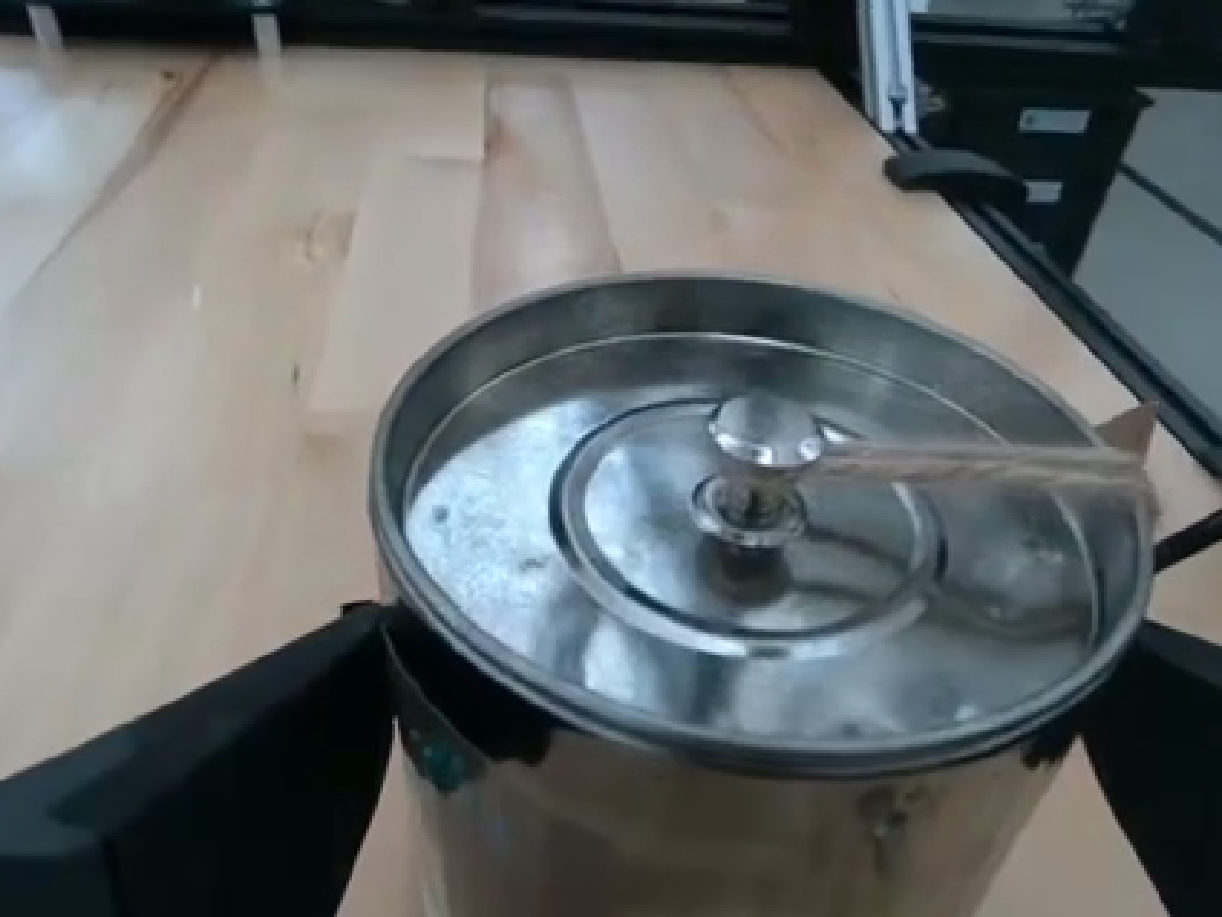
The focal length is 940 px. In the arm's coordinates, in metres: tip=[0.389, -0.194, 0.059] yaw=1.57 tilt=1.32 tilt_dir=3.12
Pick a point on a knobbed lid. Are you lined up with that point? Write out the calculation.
Knobbed lid: at (782, 621)
Going straight down, the gripper lands at: (745, 653)
Gap right in the image ≈ -0.002 m
Gap up in the image ≈ -0.018 m (measured in the arm's xy plane; from this camera angle, the point appears above the landing spot)
Image right, in the arm's axes = (cos(yaw), sin(yaw)) = (cos(1.57), sin(1.57)) = (0.001, 1.000)
Image up, in the arm's axes = (-sin(yaw), cos(yaw)) = (-1.000, 0.001)
Move = gap right * image right + gap up * image up = -0.002 * (0.001, 1.000) + (-0.018) * (-1.000, 0.001) = (0.018, -0.002) m
Goal = tip + move = (0.389, -0.194) + (0.018, -0.002) = (0.407, -0.196) m
Length of the move = sqrt(0.018^2 + (-0.002)^2) = 0.018 m
Lined up (within 0.02 m)? 0.018 < 0.02, so yes
